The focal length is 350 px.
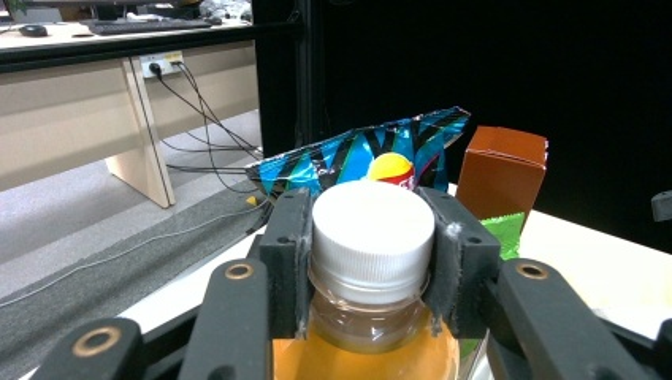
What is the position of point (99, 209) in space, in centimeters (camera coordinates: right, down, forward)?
(-109.1, 8.8, 157.3)

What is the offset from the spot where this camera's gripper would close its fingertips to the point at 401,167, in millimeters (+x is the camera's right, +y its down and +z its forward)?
(37, -24, 133)

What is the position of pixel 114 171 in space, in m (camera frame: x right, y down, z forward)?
(-1.155, -0.098, 1.785)

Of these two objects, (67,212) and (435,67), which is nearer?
(435,67)

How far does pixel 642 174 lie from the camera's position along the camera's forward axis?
911mm

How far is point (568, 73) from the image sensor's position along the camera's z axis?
0.918 meters

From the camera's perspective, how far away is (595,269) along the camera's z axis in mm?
406

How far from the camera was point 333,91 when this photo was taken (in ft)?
4.518

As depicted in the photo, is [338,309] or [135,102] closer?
[338,309]

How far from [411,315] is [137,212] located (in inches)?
68.97

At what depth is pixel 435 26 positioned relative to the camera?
106.0cm

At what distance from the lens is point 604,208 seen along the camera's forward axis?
991 mm

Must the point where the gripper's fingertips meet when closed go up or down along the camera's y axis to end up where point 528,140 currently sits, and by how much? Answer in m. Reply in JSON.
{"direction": "up", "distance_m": 0.043}

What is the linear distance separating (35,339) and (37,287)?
0.230 metres

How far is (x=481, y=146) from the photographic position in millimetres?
229

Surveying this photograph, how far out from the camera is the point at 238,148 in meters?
2.123

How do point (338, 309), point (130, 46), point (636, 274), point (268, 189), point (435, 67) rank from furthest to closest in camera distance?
point (435, 67) > point (130, 46) > point (636, 274) > point (268, 189) > point (338, 309)

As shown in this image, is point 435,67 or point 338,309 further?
point 435,67

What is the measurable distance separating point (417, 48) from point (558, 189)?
62.3cm

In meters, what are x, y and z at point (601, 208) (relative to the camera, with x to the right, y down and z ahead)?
(0.774, 0.051, 0.995)

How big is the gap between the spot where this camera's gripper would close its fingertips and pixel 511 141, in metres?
0.169

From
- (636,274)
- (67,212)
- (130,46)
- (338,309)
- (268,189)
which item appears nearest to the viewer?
(338,309)

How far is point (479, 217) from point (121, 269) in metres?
1.395

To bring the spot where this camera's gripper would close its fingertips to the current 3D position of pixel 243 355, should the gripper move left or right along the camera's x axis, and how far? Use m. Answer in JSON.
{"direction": "left", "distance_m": 0.022}

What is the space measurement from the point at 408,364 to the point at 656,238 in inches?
48.80

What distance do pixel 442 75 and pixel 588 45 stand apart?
38.2cm

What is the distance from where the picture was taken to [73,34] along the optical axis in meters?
1.187
